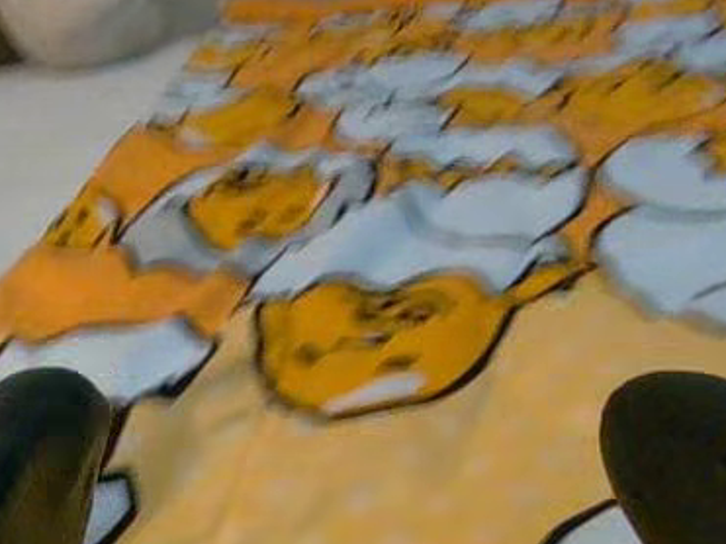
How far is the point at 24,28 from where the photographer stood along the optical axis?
37.96 inches

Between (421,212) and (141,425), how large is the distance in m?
0.249

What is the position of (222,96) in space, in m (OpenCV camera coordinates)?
(-0.138, -0.168, 0.778)

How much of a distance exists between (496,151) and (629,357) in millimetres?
266

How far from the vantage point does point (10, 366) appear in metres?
0.379

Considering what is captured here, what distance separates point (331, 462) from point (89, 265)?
24.5 centimetres

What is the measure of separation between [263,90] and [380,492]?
564 mm

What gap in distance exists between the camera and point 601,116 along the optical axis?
0.631m

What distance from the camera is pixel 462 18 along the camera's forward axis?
3.078 ft

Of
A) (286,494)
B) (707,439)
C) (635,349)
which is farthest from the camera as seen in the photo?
(635,349)

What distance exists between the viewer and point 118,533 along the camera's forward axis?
0.268 metres

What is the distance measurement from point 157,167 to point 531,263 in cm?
32.1

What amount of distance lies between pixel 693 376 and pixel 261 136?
1.931 feet

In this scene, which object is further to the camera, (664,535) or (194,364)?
(194,364)

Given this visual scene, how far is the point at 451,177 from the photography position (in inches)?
21.52

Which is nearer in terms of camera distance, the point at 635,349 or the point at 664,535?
the point at 664,535

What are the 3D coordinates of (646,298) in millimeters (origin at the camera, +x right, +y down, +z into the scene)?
(134, 14, 390)

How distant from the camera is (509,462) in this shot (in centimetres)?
29.4

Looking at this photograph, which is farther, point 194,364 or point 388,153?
point 388,153

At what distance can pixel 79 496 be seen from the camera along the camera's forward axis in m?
0.089

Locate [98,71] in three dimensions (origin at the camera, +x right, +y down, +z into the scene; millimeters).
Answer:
(-316, -238, 948)

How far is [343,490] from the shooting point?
286mm

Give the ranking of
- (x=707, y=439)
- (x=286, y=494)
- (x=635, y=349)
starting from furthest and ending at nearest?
1. (x=635, y=349)
2. (x=286, y=494)
3. (x=707, y=439)
